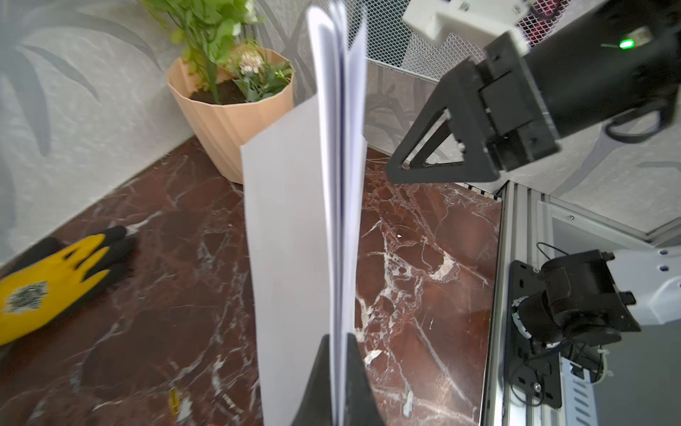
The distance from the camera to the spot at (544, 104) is 0.14 meters.
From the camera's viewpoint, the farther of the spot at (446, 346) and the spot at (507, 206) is the spot at (507, 206).
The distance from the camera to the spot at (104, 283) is 0.35 meters.
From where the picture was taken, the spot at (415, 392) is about 0.32 meters away.
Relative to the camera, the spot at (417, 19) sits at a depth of 0.18 meters.
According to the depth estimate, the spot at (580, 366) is 0.36 meters from the camera.
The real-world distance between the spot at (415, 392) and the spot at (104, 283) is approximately 0.47 meters.
